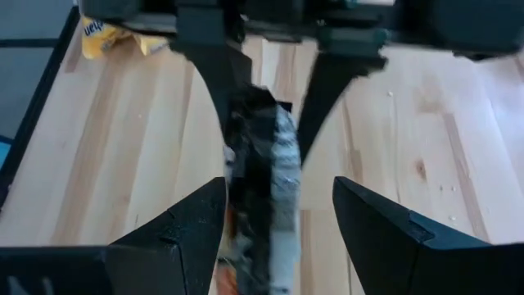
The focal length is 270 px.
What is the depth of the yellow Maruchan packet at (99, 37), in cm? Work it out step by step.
Real span ≈ 4.9 cm
Endpoints: (82, 37), (121, 37)
Span in the image = 121 − 82 = 39 px
Distance = focal length × real span / span in the image = 270 × 4.9 / 39 = 33.9 cm
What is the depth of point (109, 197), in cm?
28.0
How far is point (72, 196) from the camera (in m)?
0.28
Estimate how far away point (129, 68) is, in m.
0.35
